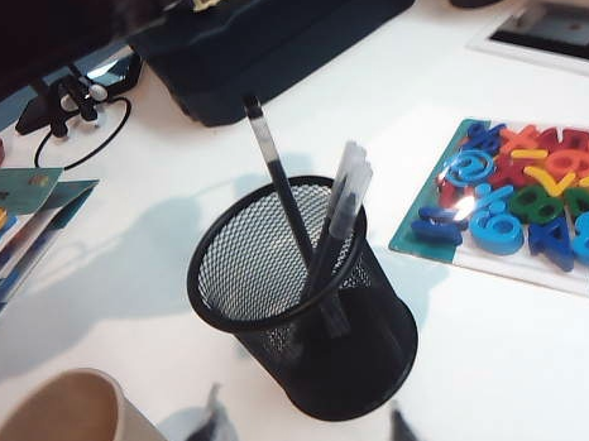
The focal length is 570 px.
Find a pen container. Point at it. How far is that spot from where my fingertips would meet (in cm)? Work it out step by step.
Where the fingertips would meet: pixel (304, 419), depth ≈ 9.6 cm
Pen container: pixel (245, 269), depth ≈ 30.3 cm
Forward = object depth − fingertip depth = 30.3 − 9.6 = 20.7 cm
Right of the fingertips ≈ -5.1 cm
Down from the fingertips ≈ 0.2 cm
Distance = √(forward² + right² + down²) = √(20.7² + (-5.1)² + 0.2²) = 21.3 cm
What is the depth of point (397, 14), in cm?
59.3
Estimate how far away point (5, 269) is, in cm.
49.4
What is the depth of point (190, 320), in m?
0.393
